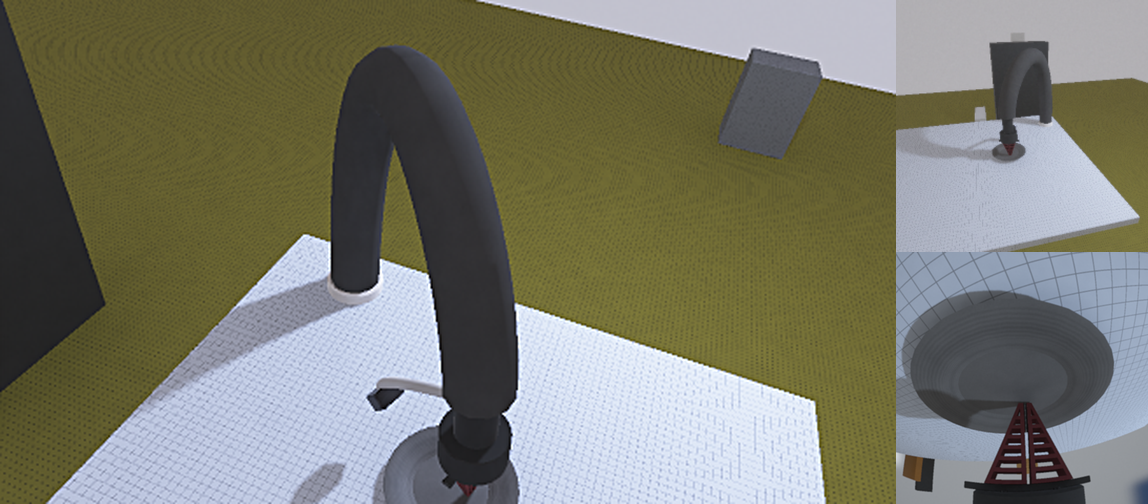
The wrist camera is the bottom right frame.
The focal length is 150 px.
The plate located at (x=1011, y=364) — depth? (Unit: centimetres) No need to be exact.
~10 centimetres
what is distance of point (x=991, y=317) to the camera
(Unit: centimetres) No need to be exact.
~6 centimetres
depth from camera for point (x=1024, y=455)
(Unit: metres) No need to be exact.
~0.10 metres
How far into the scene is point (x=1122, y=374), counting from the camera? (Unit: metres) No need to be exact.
~0.13 metres
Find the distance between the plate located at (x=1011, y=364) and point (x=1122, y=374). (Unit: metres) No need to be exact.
~0.12 metres
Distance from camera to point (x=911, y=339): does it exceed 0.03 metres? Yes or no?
Yes
